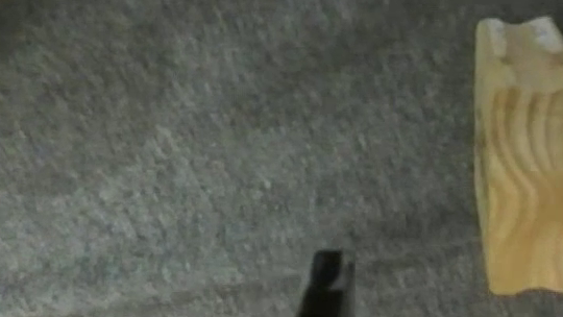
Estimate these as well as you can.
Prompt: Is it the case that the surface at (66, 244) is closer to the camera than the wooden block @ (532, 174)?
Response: No

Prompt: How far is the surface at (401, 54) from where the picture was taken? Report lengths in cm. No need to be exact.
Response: Around 20cm

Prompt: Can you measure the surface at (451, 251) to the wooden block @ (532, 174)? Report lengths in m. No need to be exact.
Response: Around 0.06m

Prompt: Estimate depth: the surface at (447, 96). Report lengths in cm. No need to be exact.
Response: Around 21cm

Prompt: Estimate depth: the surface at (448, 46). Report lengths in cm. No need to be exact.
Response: Around 20cm

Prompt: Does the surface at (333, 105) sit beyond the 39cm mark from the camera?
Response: No

